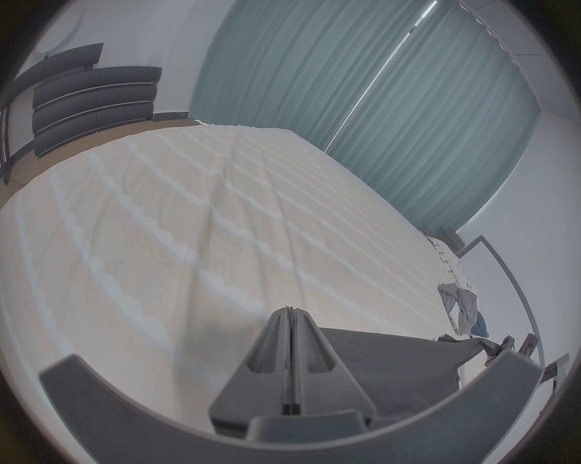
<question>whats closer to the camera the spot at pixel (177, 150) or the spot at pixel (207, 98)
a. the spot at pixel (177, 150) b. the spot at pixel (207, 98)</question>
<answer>a</answer>
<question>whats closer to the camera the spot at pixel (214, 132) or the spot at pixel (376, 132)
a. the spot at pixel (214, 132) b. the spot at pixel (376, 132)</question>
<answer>a</answer>
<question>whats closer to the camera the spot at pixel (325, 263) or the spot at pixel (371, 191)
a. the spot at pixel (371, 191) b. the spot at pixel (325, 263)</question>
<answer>b</answer>
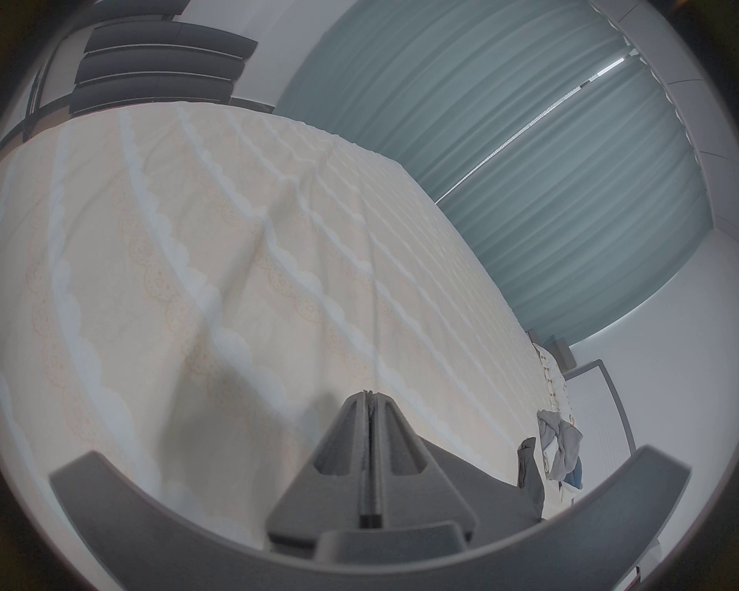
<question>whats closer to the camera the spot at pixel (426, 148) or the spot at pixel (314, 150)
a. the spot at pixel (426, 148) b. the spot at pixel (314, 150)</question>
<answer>b</answer>
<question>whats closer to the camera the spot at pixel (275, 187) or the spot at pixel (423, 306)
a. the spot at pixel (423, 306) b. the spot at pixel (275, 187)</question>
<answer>b</answer>
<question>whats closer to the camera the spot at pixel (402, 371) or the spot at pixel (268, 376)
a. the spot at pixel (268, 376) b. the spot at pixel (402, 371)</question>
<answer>a</answer>
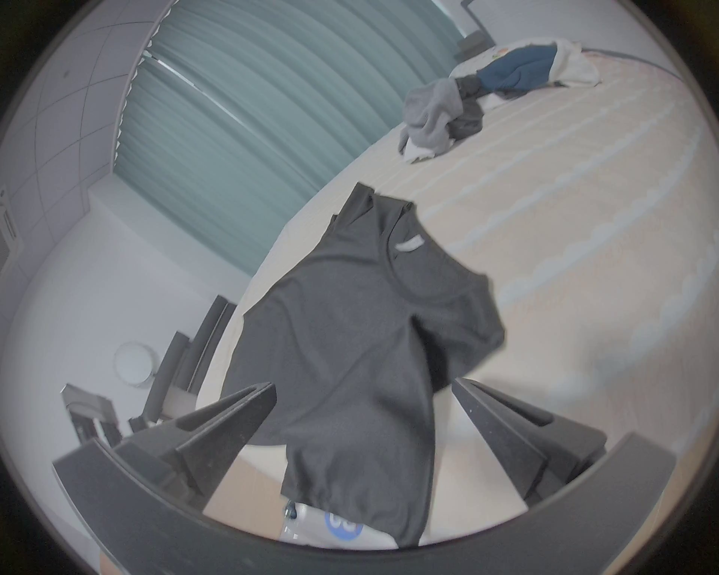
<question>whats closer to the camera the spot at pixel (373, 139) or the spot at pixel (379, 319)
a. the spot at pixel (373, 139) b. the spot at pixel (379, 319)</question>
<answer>b</answer>
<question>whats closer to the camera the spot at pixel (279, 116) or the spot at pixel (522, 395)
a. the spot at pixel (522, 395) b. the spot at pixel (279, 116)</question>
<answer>a</answer>
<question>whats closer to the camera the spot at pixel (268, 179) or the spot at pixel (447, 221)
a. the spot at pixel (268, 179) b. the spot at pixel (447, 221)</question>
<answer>b</answer>
